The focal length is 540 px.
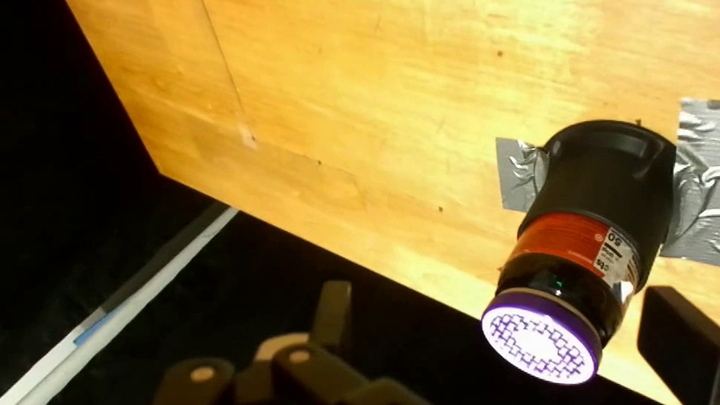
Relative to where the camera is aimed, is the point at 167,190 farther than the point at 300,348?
Yes

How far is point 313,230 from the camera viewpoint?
65.8 centimetres

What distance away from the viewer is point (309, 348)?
117mm

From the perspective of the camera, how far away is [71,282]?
3.042 ft

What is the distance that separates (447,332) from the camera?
0.855 meters

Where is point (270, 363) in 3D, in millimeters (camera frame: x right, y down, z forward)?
(-19, 34, 113)

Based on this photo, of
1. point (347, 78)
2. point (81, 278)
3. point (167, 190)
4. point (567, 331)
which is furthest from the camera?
point (167, 190)

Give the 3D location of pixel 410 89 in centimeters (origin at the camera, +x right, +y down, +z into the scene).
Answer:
(3.8, -8.4, 40.8)

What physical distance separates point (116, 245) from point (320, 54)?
691mm

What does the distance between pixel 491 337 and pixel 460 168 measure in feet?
0.539

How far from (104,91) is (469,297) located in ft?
1.875

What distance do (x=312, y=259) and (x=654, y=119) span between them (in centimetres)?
75.8

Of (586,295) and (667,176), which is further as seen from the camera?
(667,176)

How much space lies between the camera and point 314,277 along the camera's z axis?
984mm

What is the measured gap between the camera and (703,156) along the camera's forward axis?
30.7 centimetres

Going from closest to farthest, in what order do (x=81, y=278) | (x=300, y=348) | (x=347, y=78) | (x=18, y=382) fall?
(x=300, y=348), (x=347, y=78), (x=18, y=382), (x=81, y=278)

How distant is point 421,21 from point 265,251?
0.734 metres

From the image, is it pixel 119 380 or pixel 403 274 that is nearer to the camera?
pixel 403 274

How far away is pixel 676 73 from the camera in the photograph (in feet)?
0.941

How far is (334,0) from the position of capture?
15.44 inches

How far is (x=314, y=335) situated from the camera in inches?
4.92

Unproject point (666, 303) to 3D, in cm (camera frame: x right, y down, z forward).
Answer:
(8.1, 2.7, 13.9)

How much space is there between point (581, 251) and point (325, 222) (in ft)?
1.232
